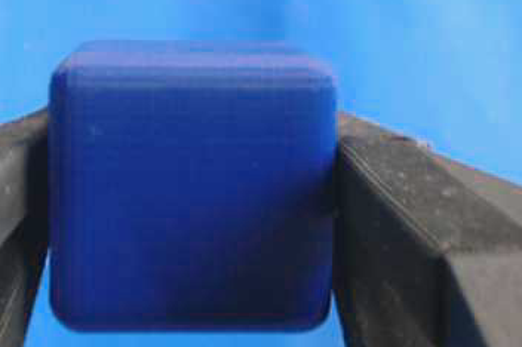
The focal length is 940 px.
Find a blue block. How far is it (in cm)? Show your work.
Position in the image: (192, 150)
Edges: (51, 186), (329, 186)
Span in pixels = 329 - 51 = 278 px
True span ≈ 4.0 cm
Depth = focal length × true span / span in pixels = 940 × 4.0 / 278 = 13.5 cm
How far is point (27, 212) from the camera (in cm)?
14.2
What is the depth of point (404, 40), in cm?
52.3
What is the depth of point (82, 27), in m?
0.51
